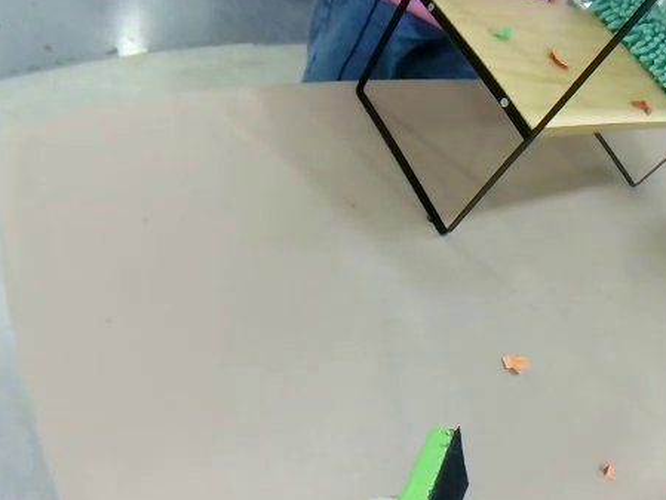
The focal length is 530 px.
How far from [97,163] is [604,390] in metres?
0.603

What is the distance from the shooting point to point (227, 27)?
6.470ft

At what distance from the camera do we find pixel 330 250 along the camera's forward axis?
53.7 centimetres

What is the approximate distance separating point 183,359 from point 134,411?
5.9 centimetres

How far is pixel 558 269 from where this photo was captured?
65.9 cm

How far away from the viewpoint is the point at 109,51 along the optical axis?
1624mm

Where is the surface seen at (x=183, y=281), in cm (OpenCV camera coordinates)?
(-12.7, 2.4, 44.1)

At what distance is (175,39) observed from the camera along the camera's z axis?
180.0 cm

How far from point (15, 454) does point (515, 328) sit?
41.34 inches

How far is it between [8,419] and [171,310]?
0.893m

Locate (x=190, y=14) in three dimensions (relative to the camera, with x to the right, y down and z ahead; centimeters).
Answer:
(-56.9, -92.7, 192.5)

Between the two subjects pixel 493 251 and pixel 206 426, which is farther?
pixel 493 251

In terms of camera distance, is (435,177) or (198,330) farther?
(435,177)

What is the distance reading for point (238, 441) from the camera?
38.0cm

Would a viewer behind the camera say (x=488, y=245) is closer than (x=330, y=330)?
No

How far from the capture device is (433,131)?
2.229 ft

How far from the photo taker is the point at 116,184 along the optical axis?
18.33 inches

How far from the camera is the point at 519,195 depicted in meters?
0.733

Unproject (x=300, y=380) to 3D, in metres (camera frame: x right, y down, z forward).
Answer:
(-0.028, 0.108, 0.435)

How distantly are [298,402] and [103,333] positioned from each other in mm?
166

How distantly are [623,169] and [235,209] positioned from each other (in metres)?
0.642
